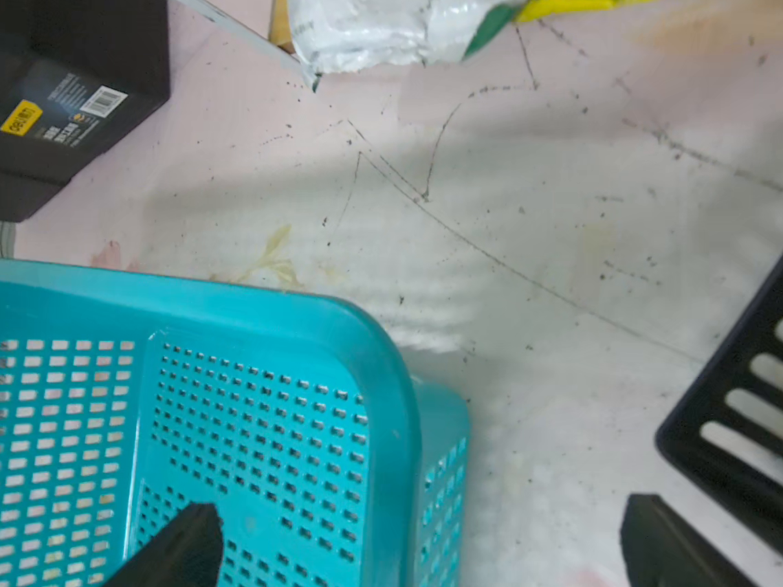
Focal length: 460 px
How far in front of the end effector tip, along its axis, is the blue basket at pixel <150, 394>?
approx. 8.3in
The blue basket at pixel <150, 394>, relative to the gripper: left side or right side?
left
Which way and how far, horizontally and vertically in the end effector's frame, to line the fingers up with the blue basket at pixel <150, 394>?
left 8.2in, then down 6.2in
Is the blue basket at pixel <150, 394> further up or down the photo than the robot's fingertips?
up
